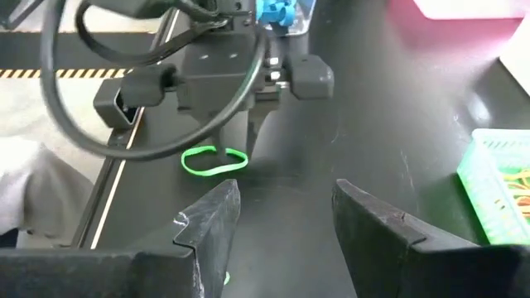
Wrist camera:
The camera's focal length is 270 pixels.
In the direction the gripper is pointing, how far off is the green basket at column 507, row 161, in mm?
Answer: 165
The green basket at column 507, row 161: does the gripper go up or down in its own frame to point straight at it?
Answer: down
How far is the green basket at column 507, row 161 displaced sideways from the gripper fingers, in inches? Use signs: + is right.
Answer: 9.8
